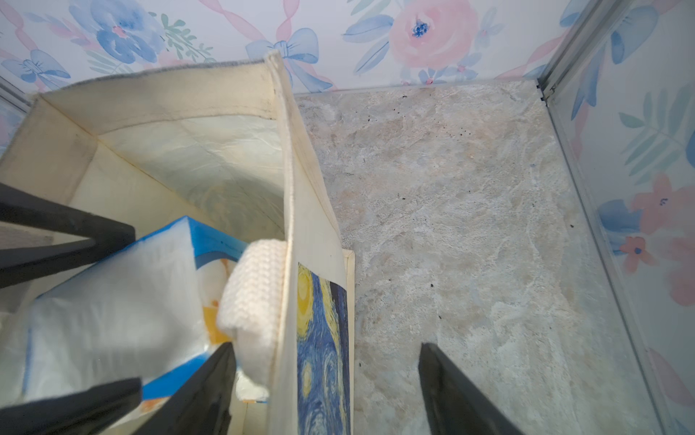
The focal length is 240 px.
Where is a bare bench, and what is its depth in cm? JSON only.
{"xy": [470, 226], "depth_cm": 36.8}
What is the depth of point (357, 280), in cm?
35.7
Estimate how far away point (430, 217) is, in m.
0.38
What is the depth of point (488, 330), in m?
0.31
